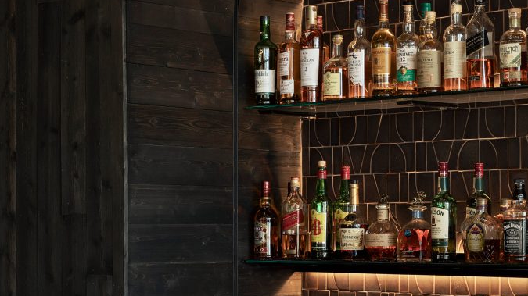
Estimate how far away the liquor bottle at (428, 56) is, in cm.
336.3
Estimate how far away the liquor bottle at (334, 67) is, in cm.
362.3
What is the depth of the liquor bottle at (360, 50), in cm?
358.0
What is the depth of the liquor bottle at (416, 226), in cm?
343.0
